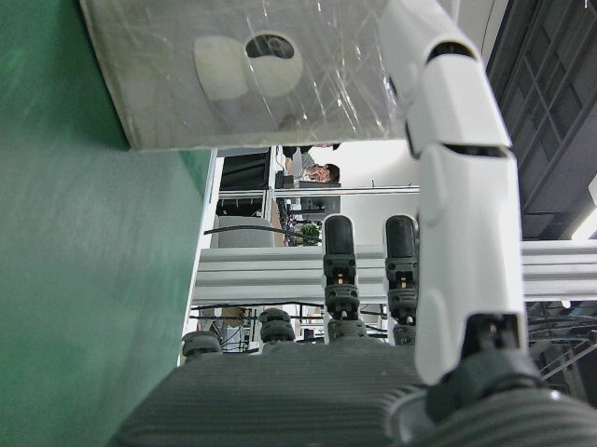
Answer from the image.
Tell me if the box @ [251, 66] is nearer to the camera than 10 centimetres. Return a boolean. False
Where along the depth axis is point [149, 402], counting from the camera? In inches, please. I'd say 3.9 inches.
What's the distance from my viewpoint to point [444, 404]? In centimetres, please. The camera is 8.7 centimetres from point [444, 404].
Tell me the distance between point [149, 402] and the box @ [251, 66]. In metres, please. About 0.153 metres, straight-line.
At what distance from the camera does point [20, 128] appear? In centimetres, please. Approximately 12.4 centimetres.
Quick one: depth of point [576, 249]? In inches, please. It's roughly 18.0 inches from the lens.
